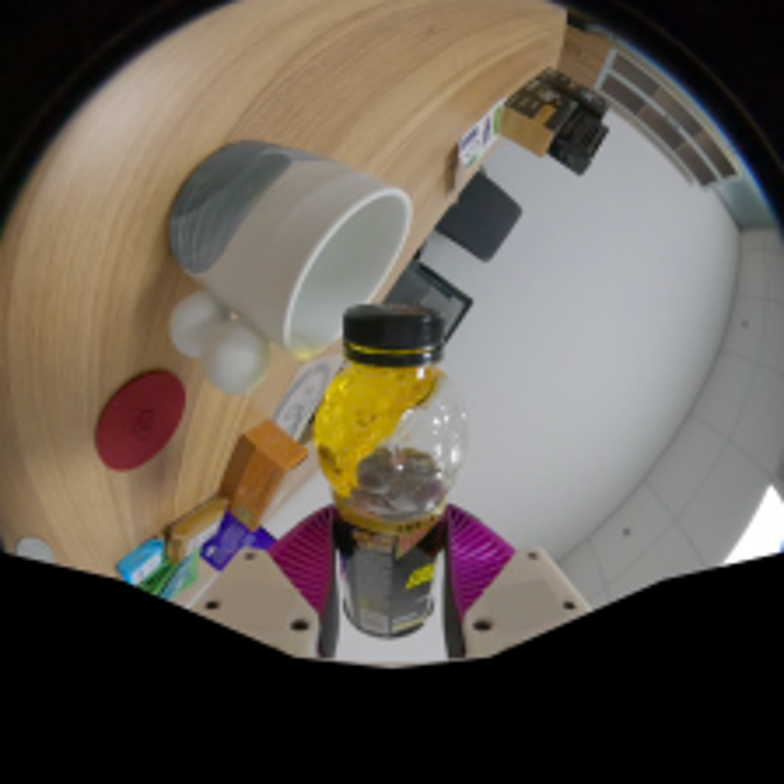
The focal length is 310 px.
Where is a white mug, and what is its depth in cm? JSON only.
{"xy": [278, 239], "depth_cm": 8.5}
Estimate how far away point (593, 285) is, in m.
1.39
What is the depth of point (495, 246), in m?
1.25
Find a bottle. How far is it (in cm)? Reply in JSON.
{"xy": [390, 425], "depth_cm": 9.4}
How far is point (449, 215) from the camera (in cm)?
119.5
